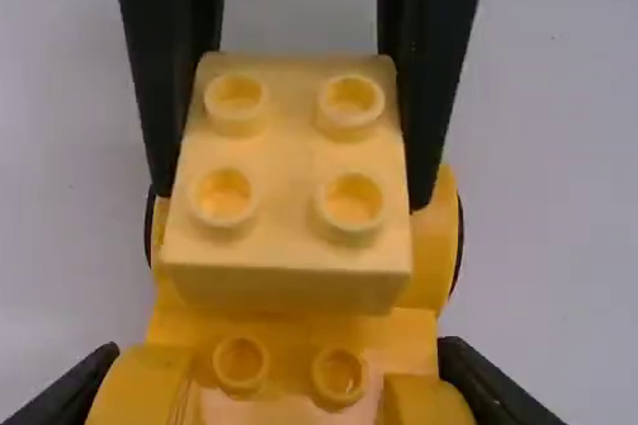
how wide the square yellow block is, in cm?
3.3
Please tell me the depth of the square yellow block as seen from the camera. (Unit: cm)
6.8
